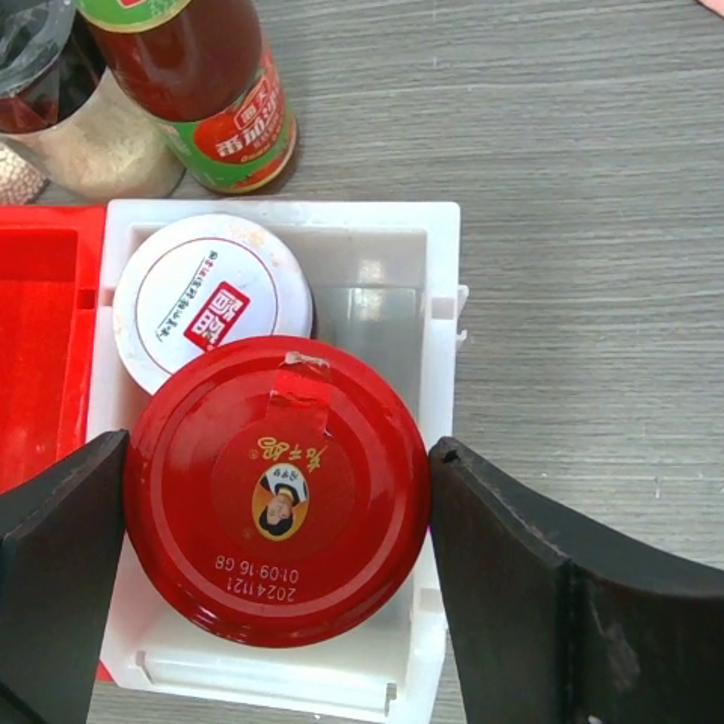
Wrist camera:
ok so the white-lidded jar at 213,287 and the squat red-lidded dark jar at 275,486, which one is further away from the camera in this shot white-lidded jar
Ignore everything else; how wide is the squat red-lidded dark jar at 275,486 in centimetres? 6.2
